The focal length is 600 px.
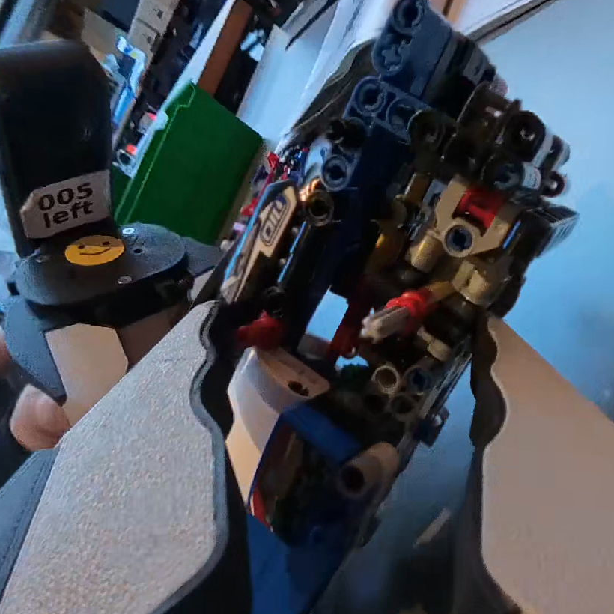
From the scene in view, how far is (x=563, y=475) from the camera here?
83mm

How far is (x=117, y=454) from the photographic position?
0.298ft

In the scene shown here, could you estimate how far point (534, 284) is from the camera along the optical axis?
0.773 feet

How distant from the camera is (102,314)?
25.9 cm

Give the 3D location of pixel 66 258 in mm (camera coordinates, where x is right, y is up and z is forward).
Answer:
(-106, 19, 283)

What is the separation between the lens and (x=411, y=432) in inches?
5.33

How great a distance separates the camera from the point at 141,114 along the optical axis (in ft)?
15.50

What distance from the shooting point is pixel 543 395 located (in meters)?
0.10

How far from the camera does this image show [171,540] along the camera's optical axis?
75 millimetres

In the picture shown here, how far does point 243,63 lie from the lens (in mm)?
1090
